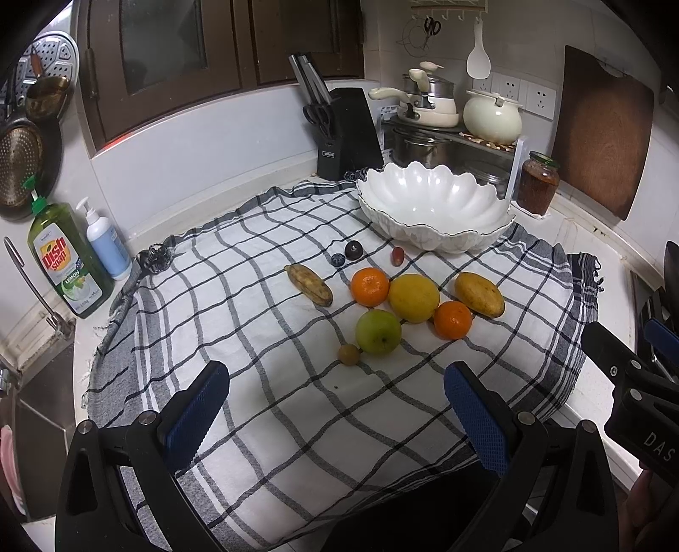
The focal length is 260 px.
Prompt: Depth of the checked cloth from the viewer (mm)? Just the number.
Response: 217

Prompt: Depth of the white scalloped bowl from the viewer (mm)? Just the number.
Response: 495

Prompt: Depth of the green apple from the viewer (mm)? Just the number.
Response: 259

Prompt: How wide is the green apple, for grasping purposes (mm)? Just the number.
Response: 48

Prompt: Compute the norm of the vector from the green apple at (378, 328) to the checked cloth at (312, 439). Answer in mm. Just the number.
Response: 128

